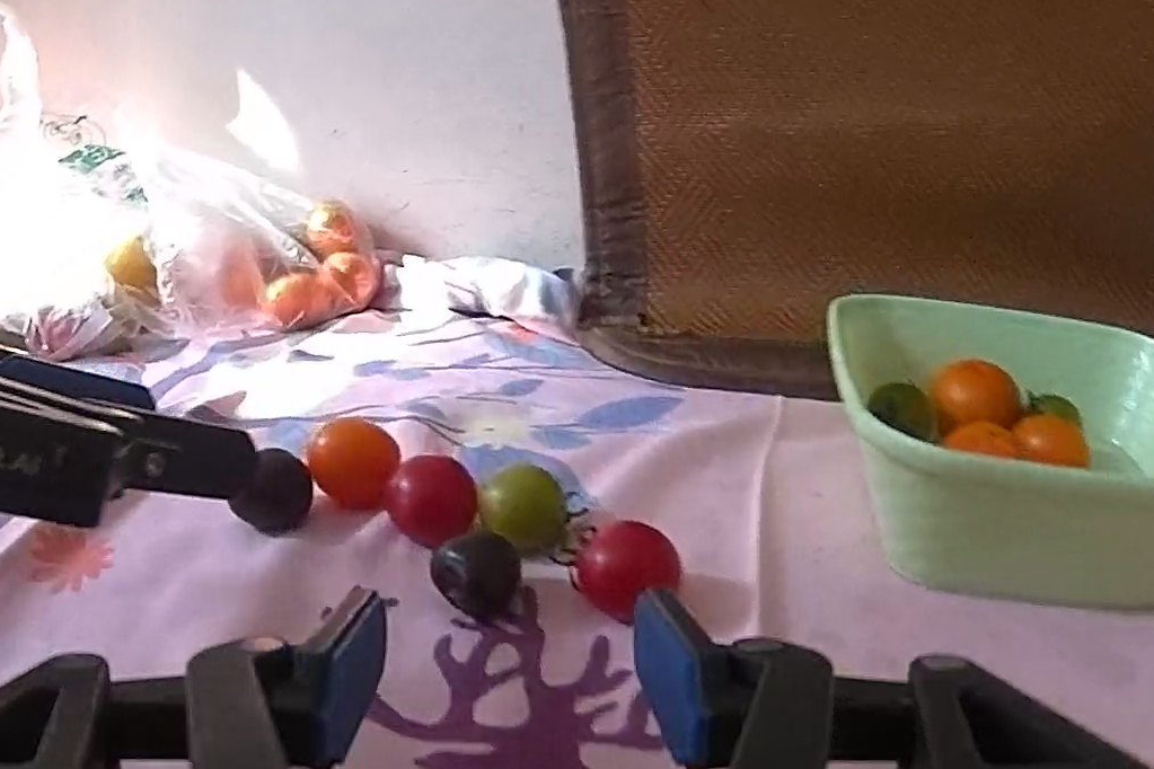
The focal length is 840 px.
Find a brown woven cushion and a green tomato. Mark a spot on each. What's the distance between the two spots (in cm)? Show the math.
Brown woven cushion: pixel (879, 35), depth ≈ 36.7 cm
Green tomato: pixel (522, 497), depth ≈ 25.1 cm
Gap in the image plane ≈ 28.5 cm
Depth gap = 36.7 - 25.1 = 11.6 cm
Straight-line distance = sqrt(gap in the image plane^2 + depth gap^2) = sqrt(28.5^2 + 11.6^2) = 30.8 cm
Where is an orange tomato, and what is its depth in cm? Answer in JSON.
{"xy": [967, 391], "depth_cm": 29.9}
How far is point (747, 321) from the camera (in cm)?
44.1
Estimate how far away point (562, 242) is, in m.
0.491
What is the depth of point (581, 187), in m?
0.466
